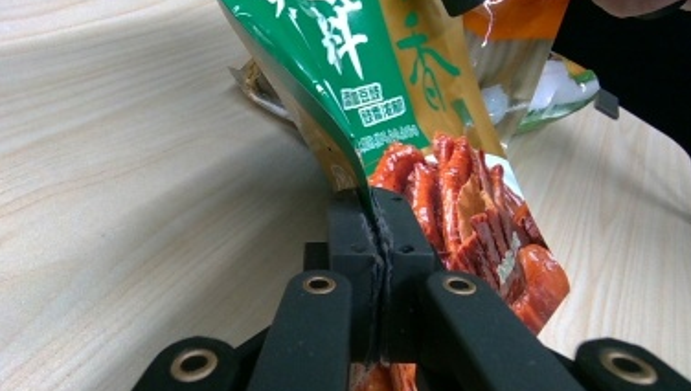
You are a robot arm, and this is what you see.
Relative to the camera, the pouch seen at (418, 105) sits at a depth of 149 millimetres.
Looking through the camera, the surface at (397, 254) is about 79 millimetres away.
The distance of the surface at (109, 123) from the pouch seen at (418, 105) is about 128 millimetres.
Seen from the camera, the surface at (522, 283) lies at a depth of 117 millimetres.
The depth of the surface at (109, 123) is 165 millimetres.
